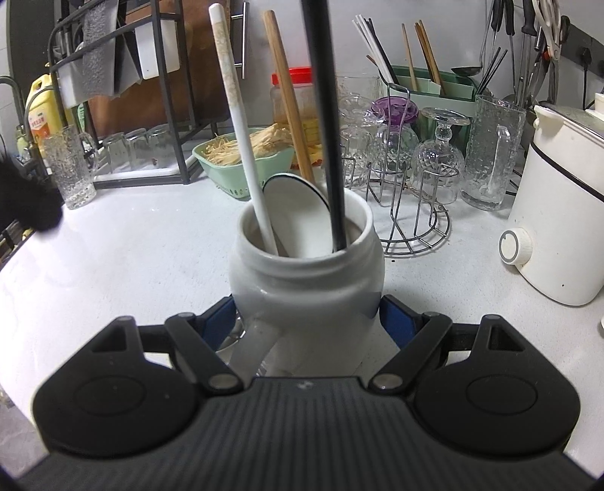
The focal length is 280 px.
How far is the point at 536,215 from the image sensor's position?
20.7cm

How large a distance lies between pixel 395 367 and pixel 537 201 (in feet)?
0.85

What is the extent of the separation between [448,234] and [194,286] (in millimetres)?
291

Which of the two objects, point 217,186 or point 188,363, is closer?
point 188,363

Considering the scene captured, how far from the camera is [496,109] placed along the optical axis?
10.26 inches

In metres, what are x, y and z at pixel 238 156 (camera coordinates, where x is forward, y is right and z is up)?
(0.369, -0.093, 0.109)

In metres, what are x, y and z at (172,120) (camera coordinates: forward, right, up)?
(0.366, -0.203, 0.176)

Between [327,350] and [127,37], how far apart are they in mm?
516

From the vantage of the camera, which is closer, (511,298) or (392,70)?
(511,298)

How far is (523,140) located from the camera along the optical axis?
0.37m

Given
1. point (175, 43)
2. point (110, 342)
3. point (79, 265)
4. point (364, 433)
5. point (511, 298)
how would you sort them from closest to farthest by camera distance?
point (364, 433) → point (110, 342) → point (511, 298) → point (79, 265) → point (175, 43)

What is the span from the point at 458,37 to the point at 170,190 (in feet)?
1.88

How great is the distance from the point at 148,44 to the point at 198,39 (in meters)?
0.12

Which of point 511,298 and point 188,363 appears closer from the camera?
point 188,363

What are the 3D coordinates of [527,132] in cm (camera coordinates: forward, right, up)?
(33.9, 37.8, 17.7)

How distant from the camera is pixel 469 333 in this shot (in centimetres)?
7.5

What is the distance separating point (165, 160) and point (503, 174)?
536 millimetres

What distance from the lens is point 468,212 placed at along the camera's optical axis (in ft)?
1.11

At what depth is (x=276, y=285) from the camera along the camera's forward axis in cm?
10.2

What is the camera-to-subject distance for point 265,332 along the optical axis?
0.345 feet

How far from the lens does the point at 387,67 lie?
1.097 ft

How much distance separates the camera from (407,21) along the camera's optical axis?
0.35m

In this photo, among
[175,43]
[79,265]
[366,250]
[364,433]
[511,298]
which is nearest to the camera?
[364,433]
